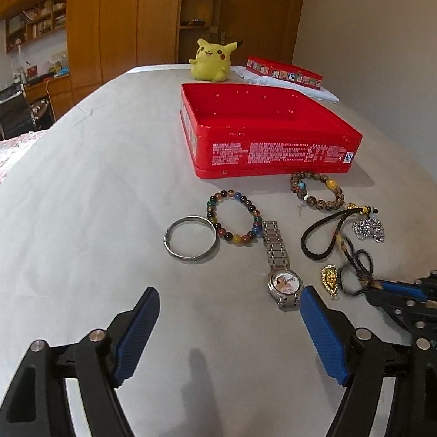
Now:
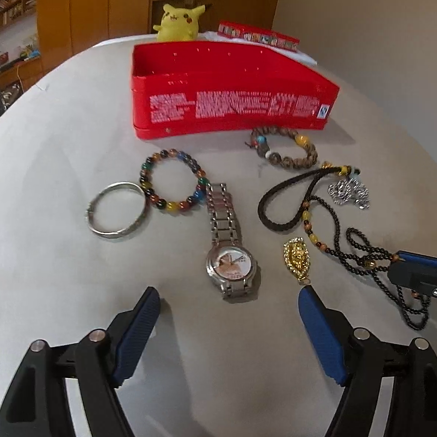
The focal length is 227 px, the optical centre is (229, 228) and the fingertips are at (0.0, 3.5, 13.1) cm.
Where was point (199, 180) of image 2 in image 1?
[255, 218]
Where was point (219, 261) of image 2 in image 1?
[276, 280]
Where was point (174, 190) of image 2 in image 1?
[237, 225]
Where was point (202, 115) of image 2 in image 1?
[252, 161]
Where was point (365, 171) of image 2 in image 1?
[382, 210]
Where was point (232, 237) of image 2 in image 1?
[284, 263]
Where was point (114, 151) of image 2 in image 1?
[178, 186]
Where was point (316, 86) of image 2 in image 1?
[343, 137]
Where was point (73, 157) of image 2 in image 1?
[138, 188]
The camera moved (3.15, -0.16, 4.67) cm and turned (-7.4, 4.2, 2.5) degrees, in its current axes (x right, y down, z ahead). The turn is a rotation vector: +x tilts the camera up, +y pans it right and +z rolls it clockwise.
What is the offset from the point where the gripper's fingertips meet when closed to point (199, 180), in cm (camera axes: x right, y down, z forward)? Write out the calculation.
In image 1: (255, 218)
Lens distortion: small
Without the rotation = (255, 218) rotated by (7.4, -4.2, -2.5) degrees = (237, 188)
Shift in x = 237 - 199 = 38 px
Pixels from centre = 237 - 229 = 8 px
Depth = (focal length * move right - pixels from centre * move ahead) / shift = (227 * 3.15 - 8 * 4.67) / 38 = (715.05 - 37.36) / 38 = 677.69 / 38 = 17.8 cm
Right of the camera = (x - centre x) * depth / focal length = (199 - 229) * 17.8 / 227 = -2.4 cm
Down from the camera = (y - centre y) * depth / focal length = (180 - 228) * 17.8 / 227 = -3.8 cm
Offset = (right, down, depth) - fingertips = (-2.4, -3.8, 17.8) - (0.0, 3.5, 13.1) = (-2.4, -7.3, 4.7) cm
Would the fingertips close on that exact spot? no
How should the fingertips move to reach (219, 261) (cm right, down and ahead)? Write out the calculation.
In image 1: (276, 280)
Lens distortion: small
Without the rotation = (276, 280) rotated by (7.4, -4.2, -2.5) degrees = (260, 248)
Shift in x = 260 - 219 = 41 px
Pixels from centre = 260 - 229 = 31 px
Depth = (focal length * move right - pixels from centre * move ahead) / shift = (227 * 3.15 - 31 * 4.67) / 41 = (715.05 - 144.77) / 41 = 570.28 / 41 = 13.9 cm
Right of the camera = (x - centre x) * depth / focal length = (219 - 229) * 13.9 / 227 = -0.6 cm
Down from the camera = (y - centre y) * depth / focal length = (261 - 228) * 13.9 / 227 = 2.0 cm
Offset = (right, down, depth) - fingertips = (-0.6, 2.0, 13.9) - (0.0, 3.5, 13.1) = (-0.6, -1.5, 0.8) cm
Would the fingertips close on that exact spot? maybe
